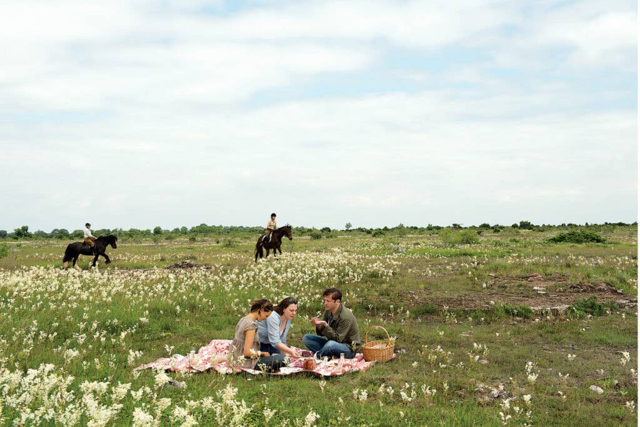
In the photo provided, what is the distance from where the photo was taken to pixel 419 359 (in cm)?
1031

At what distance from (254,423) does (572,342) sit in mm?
9206

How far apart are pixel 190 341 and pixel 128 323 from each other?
2082 millimetres

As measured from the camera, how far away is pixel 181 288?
55.8 feet

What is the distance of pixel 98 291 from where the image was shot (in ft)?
51.5

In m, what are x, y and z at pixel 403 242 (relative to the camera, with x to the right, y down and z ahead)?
(7.63, 2.69, 41.84)

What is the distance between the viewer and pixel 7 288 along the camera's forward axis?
1559 cm

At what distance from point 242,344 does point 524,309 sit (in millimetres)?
9561

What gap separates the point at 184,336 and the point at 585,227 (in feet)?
236

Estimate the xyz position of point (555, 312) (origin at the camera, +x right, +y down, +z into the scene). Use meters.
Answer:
(7.41, 3.11, 14.41)

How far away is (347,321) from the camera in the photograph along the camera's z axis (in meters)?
10.6

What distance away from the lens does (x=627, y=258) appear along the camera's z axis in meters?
24.7

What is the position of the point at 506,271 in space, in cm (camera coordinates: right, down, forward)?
(824, 254, 2022)

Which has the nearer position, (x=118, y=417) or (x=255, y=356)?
(x=118, y=417)

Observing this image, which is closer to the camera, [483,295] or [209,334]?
[209,334]

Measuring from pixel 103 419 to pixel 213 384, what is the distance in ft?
11.2

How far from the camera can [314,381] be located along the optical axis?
8.64 meters

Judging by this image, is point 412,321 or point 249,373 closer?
point 249,373

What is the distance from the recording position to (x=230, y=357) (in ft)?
27.7

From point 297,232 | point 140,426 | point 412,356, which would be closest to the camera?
point 140,426

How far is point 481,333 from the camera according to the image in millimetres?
12727

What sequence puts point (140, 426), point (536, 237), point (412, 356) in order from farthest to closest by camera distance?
point (536, 237), point (412, 356), point (140, 426)

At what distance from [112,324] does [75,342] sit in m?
1.44
